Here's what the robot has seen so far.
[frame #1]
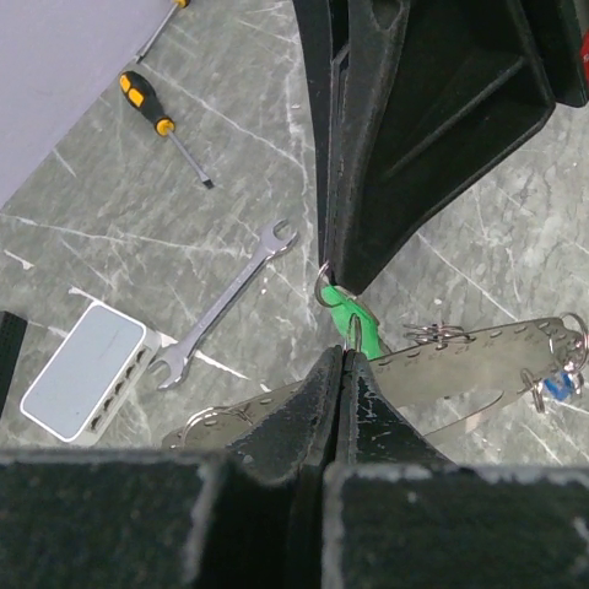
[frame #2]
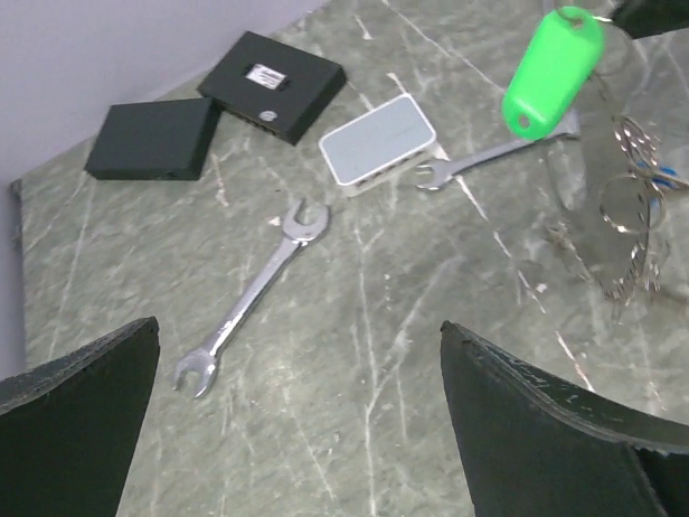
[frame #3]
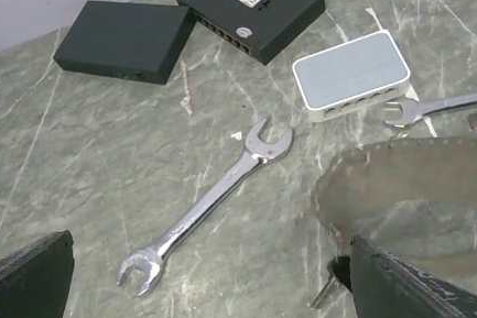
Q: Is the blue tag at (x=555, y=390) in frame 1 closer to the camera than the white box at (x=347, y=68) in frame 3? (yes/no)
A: yes
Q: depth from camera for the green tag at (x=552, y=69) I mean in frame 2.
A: 6.2 in
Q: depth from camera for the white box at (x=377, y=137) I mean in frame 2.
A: 18.7 in
